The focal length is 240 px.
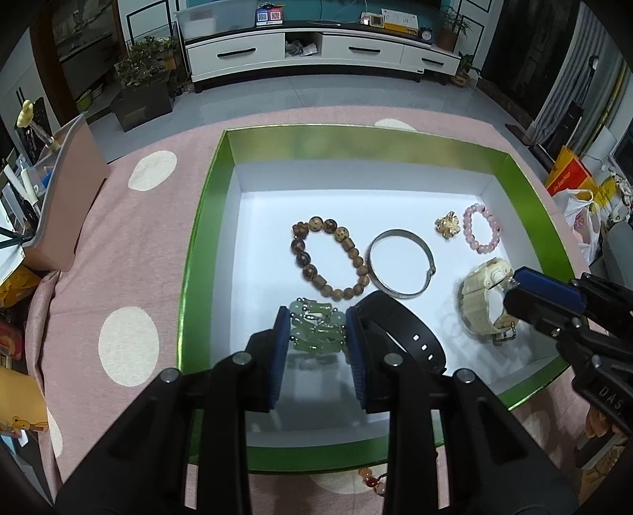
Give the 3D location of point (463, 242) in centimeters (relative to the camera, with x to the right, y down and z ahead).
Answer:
(14.3, -0.8, 20.6)

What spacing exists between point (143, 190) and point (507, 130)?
2269 millimetres

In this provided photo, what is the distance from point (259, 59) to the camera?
1.131 metres

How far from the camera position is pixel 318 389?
14.2 cm

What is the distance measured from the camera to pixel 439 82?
158.1 cm

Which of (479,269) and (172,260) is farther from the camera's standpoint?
(172,260)

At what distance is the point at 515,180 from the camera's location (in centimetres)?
17.8

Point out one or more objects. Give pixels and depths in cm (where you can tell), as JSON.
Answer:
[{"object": "box", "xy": [198, 246], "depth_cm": 11.5}, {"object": "red bead string", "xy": [372, 481]}, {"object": "black watch", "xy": [408, 337], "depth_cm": 11.1}, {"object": "jade bracelet", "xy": [315, 327]}]

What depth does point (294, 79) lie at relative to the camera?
1302 millimetres

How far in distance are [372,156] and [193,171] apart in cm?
18.9

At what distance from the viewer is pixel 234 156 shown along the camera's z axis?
0.178m

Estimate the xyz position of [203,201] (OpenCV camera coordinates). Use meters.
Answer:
(-0.063, -0.028, 0.123)

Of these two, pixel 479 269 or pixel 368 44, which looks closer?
pixel 479 269

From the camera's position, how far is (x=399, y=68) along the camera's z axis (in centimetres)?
135.5

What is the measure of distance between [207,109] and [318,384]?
56.58 inches

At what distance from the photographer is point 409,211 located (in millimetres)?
219

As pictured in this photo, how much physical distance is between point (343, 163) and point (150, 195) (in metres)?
0.207
